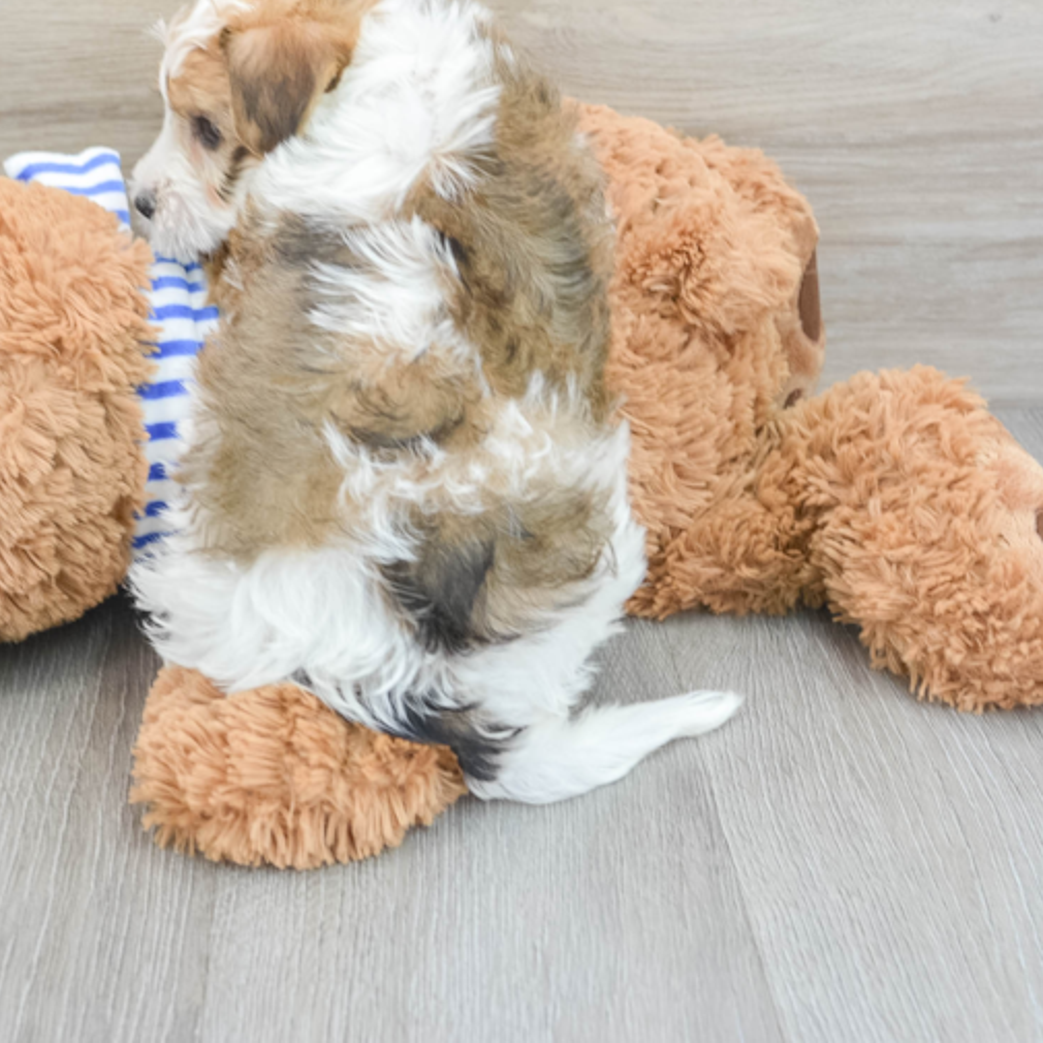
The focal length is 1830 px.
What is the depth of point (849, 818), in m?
0.560
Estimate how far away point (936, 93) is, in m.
0.734
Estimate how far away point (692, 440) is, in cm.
63.4
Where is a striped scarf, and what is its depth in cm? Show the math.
Position in the image: (166, 317)
Endpoints: (91, 147), (174, 527)
Size in the image = √((174 - 91)² + (527 - 147)²) = 389 px
Real size ≈ 12.3 cm
Depth = focal length × real size / size in the image = 1830 × 12.3 / 389 = 57.9 cm
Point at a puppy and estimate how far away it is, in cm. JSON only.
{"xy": [399, 381], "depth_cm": 52.7}
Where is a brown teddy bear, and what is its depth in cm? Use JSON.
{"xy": [38, 467], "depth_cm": 55.7}
